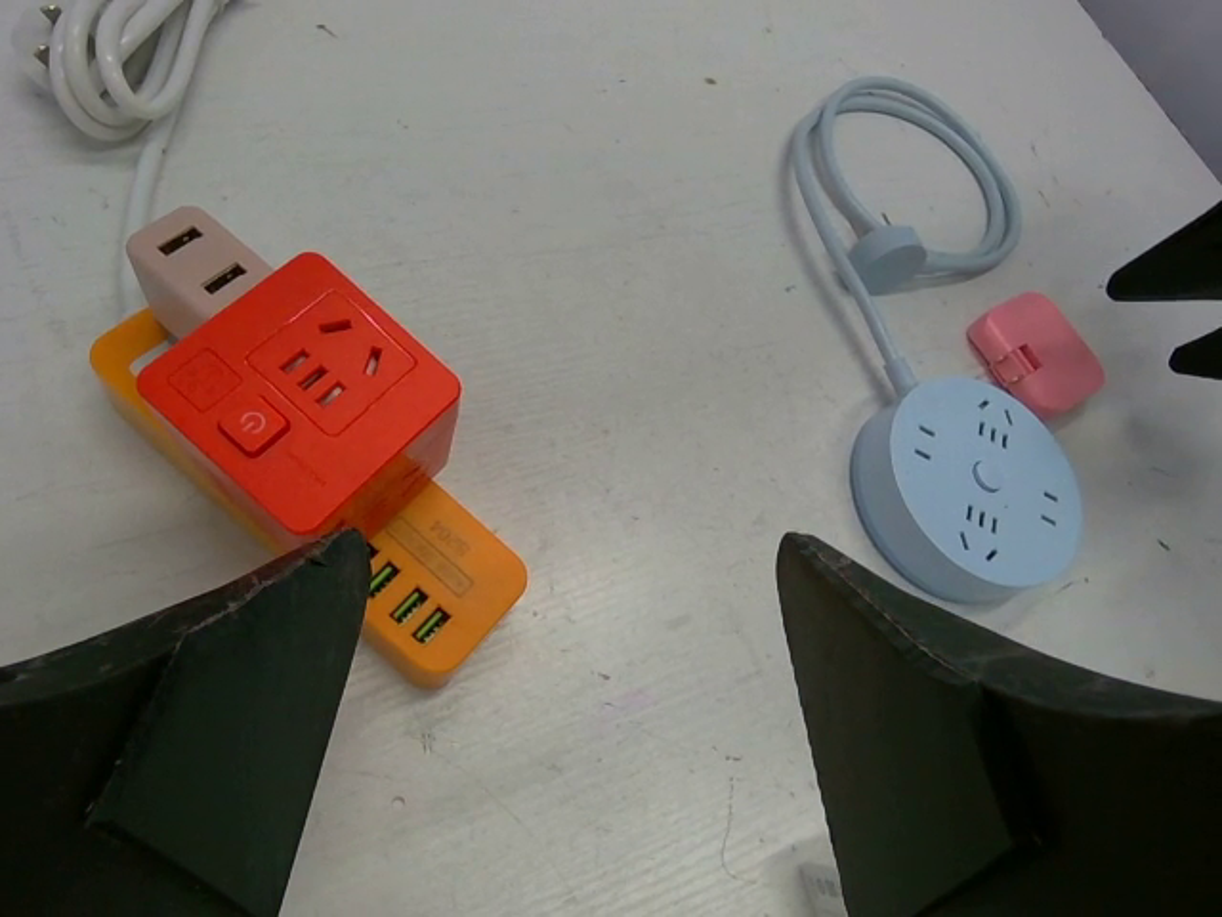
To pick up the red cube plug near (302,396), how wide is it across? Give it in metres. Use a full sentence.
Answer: From the image, the width of the red cube plug near (302,396) is estimated at 0.074 metres.
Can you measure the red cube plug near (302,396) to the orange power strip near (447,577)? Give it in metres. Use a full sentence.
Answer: Taking depth into account, the red cube plug near (302,396) and the orange power strip near (447,577) are 0.081 metres apart.
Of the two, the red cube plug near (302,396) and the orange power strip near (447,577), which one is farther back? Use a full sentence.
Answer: When the red cube plug near (302,396) and the orange power strip near (447,577) are compared by camera distance, the farther is the orange power strip.
